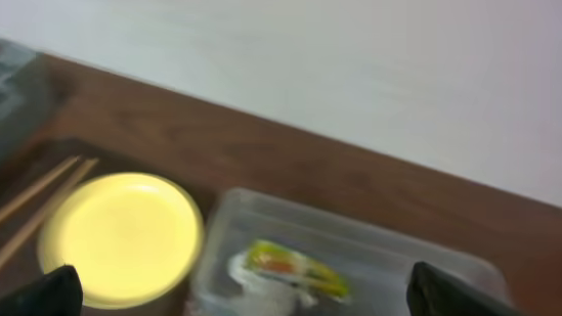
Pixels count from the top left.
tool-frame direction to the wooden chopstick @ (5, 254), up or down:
Down
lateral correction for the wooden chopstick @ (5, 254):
Left
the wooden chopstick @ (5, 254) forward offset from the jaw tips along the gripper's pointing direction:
24.3 centimeters
